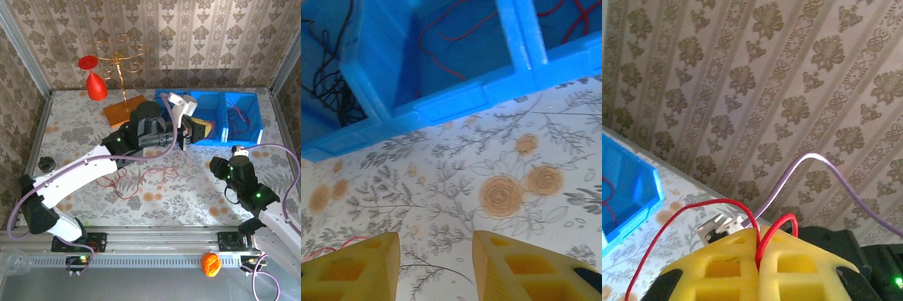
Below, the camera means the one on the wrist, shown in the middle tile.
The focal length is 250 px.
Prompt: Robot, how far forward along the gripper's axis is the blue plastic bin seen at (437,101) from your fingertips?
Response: roughly 16.4 cm

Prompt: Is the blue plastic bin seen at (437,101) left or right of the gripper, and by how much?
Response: right by 0.5 cm

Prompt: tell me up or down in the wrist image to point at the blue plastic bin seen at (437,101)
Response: up

